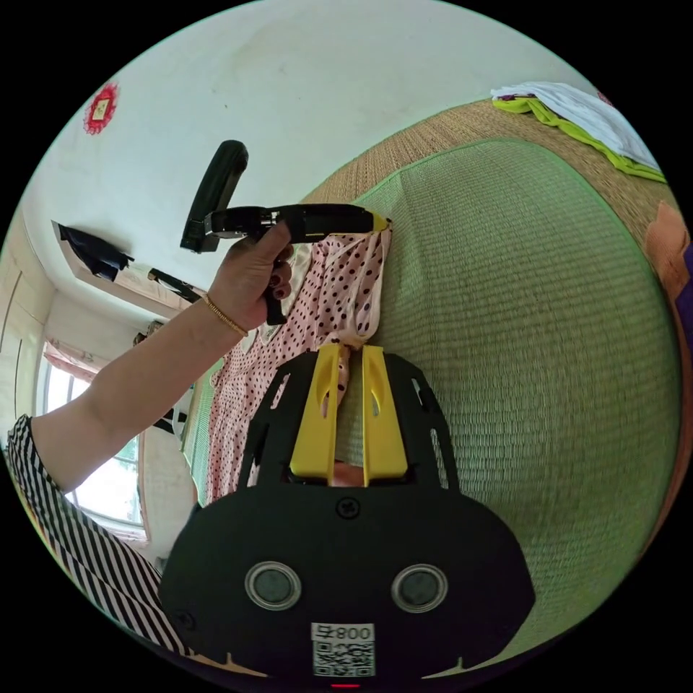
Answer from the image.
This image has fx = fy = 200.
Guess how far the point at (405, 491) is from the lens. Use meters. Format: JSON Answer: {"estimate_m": 0.048}
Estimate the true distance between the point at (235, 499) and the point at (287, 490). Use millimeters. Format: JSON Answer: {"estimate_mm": 16}
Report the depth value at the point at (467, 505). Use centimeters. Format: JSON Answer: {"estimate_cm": 4.2}
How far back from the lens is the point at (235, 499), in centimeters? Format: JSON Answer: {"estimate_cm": 4.3}
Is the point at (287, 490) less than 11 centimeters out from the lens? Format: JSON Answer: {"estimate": true}
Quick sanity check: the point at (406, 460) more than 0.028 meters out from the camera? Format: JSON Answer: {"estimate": true}
